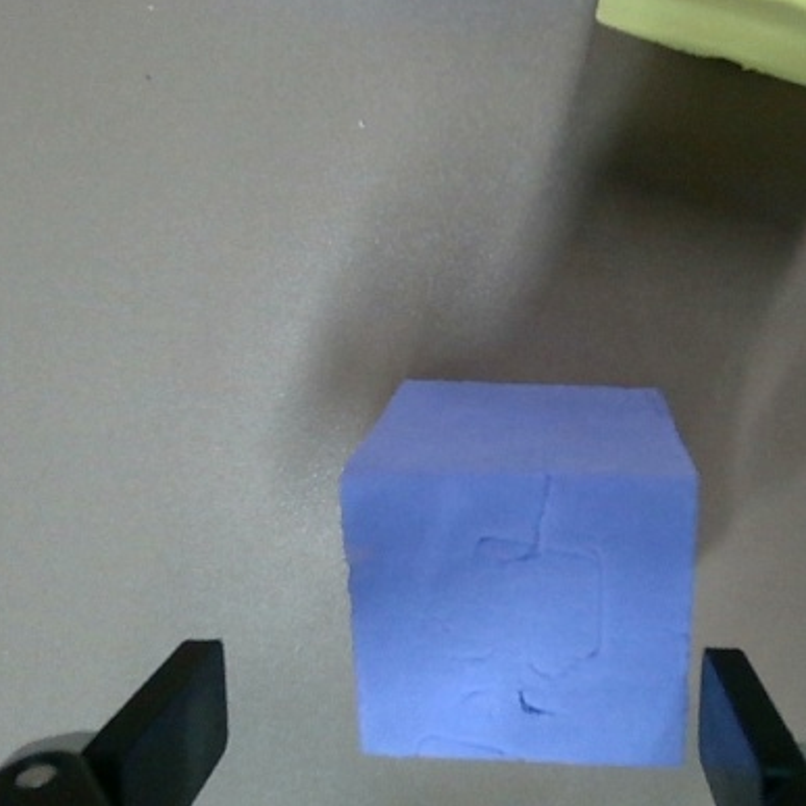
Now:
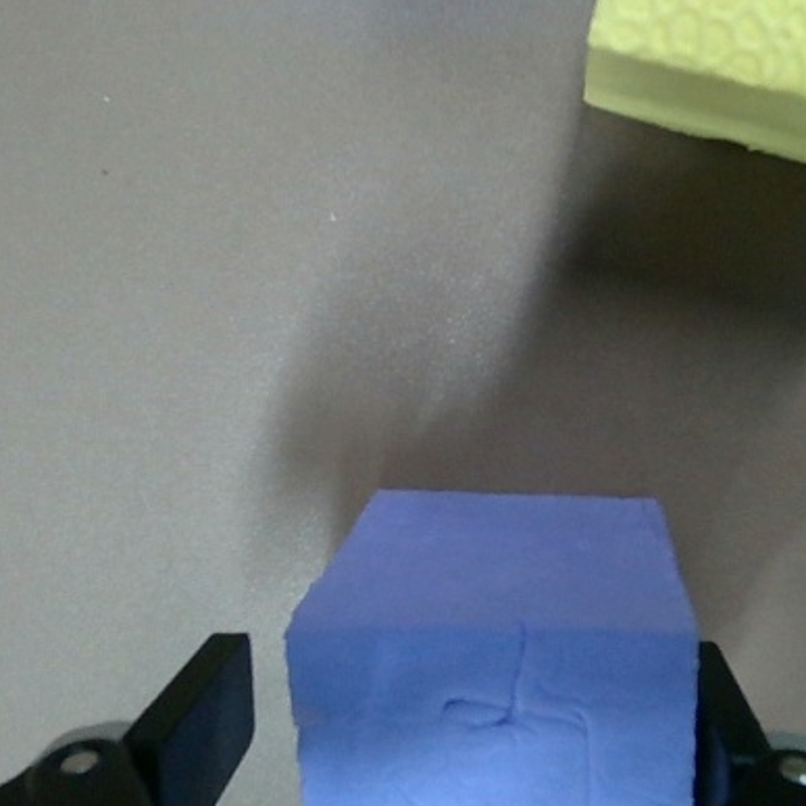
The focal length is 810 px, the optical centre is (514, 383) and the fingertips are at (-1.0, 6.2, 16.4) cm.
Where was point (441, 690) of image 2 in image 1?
[474, 529]
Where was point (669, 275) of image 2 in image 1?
[668, 186]
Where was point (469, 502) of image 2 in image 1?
[490, 390]
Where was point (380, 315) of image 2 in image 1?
[402, 217]
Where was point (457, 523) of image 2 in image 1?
[480, 404]
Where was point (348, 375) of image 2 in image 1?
[374, 272]
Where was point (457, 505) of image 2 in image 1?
[479, 391]
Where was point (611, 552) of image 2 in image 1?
[619, 425]
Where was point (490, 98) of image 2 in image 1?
[508, 15]
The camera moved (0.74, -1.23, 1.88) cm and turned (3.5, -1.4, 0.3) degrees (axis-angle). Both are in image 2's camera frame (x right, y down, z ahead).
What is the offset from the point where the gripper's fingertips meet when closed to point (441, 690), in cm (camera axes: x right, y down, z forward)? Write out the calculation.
Match in image 1: (474, 529)
Lens distortion: small
Without the rotation = (474, 529) rotated by (-3.5, 1.4, -0.3) degrees = (494, 581)
Disparity in y = 581 − 690 = -109 px
Pixels from centre = 581 − 383 = 198 px
Depth = (focal length × move down − pixels from centre × move ahead) / disparity = (810 × (-1.23) − 198 × 1.88) / (-109) = (-996.3 − 372.24) / (-109) = -1368.54 / (-109) = 12.6 cm
Right of the camera = (x − centre x) × depth / focal length = (441 − 514) × 12.6 / 810 = -1.1 cm
Down from the camera = (y − centre y) × depth / focal length = (690 − 383) × 12.6 / 810 = 4.8 cm
From the fingertips = (right, down, depth) − fingertips = (-1.1, 4.8, 12.6) − (-1.0, 6.2, 16.4) = (-0.1, -1.4, -3.8) cm
Between the fingers? maybe
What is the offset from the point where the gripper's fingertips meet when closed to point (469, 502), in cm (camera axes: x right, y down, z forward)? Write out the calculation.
Match in image 1: (490, 390)
Lens distortion: small
Without the rotation = (490, 390) rotated by (-3.5, 1.4, -0.3) degrees = (510, 440)
Disparity in y = 440 − 502 = -62 px
Pixels from centre = 440 − 383 = 57 px
Depth = (focal length × move down − pixels from centre × move ahead) / disparity = (810 × (-1.23) − 57 × 1.88) / (-62) = (-996.3 − 107.16) / (-62) = -1103.46 / (-62) = 17.8 cm
Right of the camera = (x − centre x) × depth / focal length = (469 − 514) × 17.8 / 810 = -1.0 cm
Down from the camera = (y − centre y) × depth / focal length = (502 − 383) × 17.8 / 810 = 2.6 cm
From the fingertips = (right, down, depth) − fingertips = (-1.0, 2.6, 17.8) − (-1.0, 6.2, 16.4) = (0.0, -3.6, 1.4) cm
Between the fingers? no
